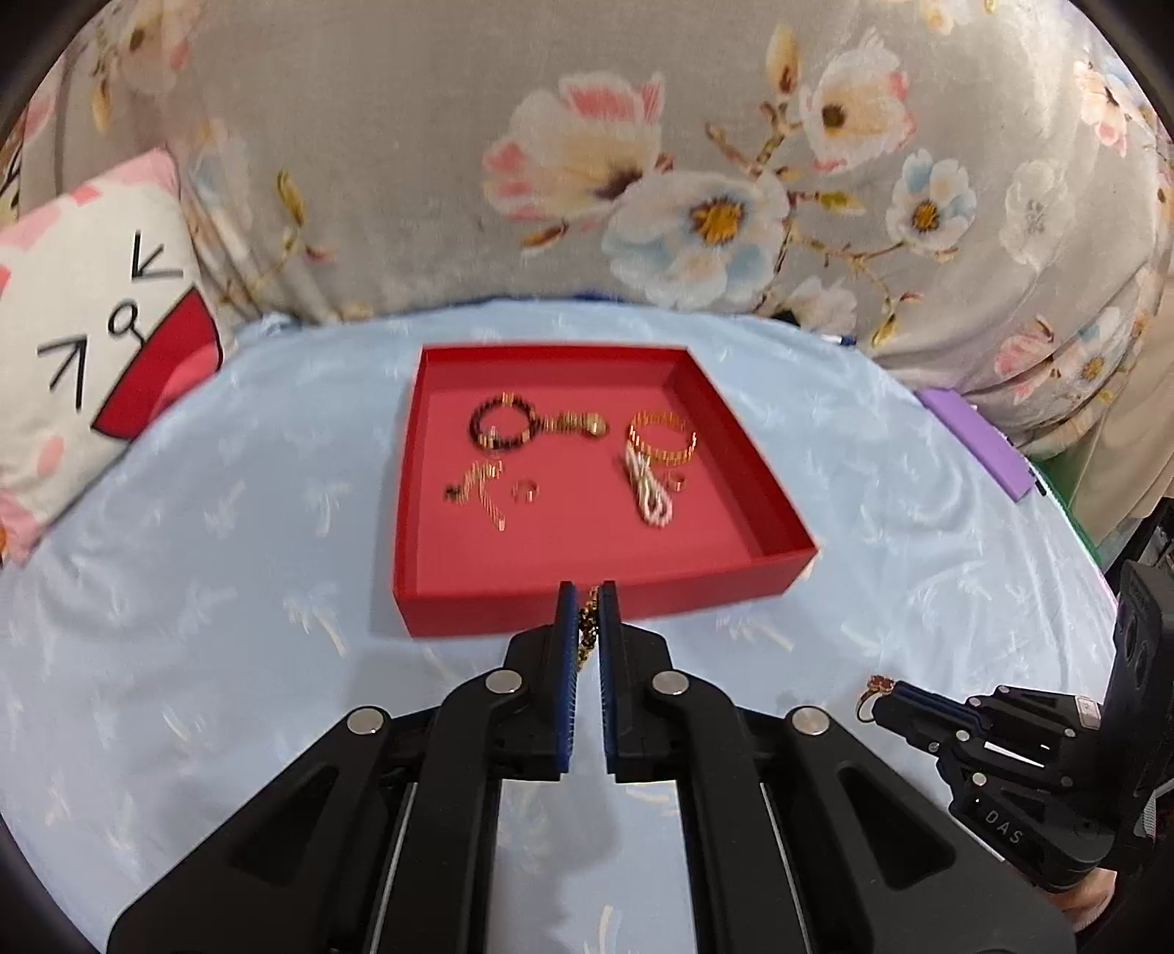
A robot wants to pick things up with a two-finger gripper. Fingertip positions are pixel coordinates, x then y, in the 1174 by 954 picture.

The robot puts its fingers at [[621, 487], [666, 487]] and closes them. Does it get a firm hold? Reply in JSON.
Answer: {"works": true}

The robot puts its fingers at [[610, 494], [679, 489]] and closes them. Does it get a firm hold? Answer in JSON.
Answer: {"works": true}

